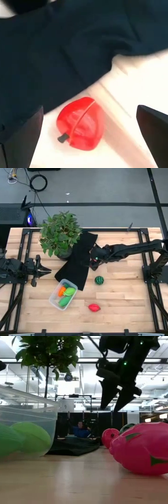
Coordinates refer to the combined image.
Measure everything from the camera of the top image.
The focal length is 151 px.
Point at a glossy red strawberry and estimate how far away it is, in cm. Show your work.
Pixel: (80, 123)
Endpoints: (70, 103), (96, 145)
Apparent size = sqrt((96 - 70)^2 + (145 - 103)^2) = 49 px
True size: about 5.7 cm
Distance = focal length * true size / apparent size = 151 * 5.7 / 49 = 17.6 cm
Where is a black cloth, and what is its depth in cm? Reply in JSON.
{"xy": [23, 70], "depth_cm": 22.2}
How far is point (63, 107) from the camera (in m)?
0.215
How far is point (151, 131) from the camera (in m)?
0.090
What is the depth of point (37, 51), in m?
0.227
